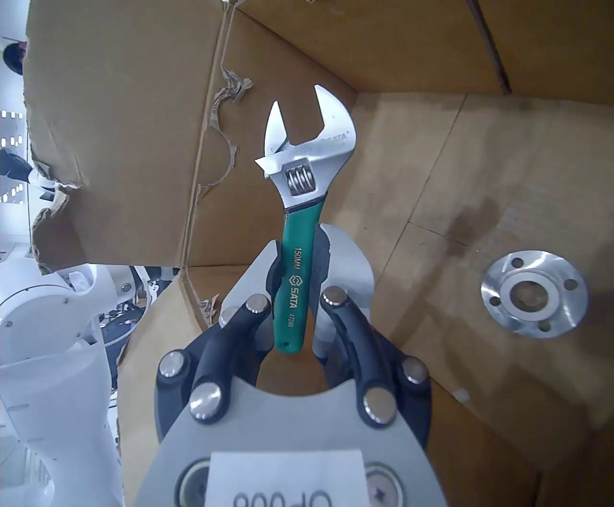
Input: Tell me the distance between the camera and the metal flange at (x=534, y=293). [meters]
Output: 0.133 meters
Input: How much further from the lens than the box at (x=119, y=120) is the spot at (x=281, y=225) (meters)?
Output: 0.112 meters
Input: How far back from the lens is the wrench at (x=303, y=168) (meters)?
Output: 0.112 meters
